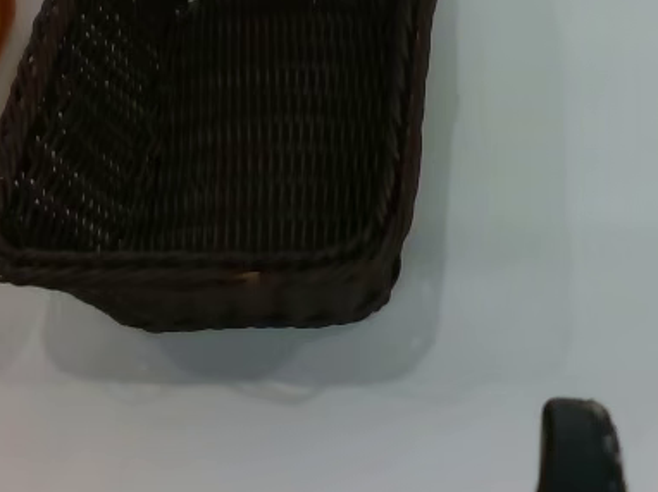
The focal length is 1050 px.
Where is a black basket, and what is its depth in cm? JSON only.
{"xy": [219, 92], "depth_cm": 60.8}
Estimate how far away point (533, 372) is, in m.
0.509
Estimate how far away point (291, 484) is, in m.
0.482
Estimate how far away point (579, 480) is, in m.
0.102
